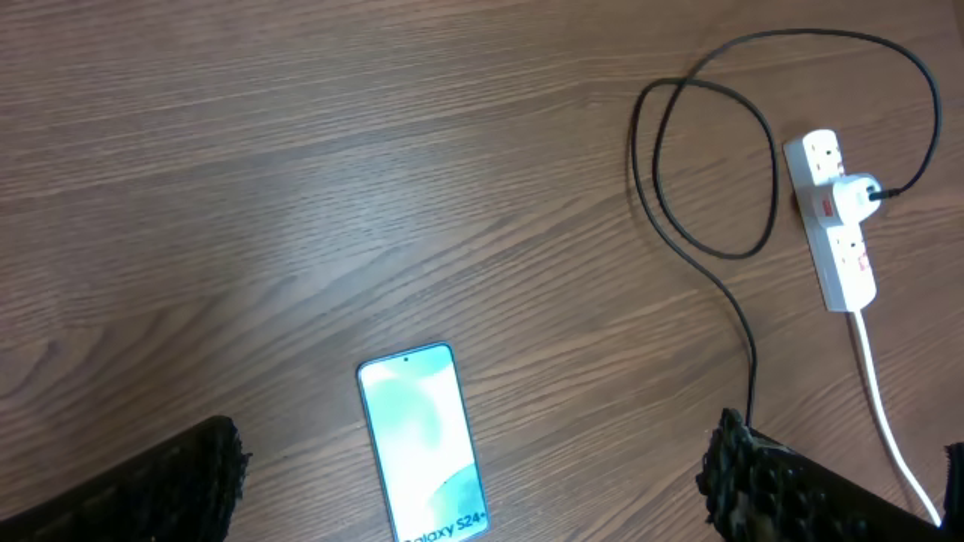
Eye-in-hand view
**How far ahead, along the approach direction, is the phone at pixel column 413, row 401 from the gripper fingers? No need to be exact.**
22 cm

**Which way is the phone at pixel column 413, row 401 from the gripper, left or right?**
left

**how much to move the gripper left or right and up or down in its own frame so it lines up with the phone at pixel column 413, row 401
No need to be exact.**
5 cm left, 18 cm down

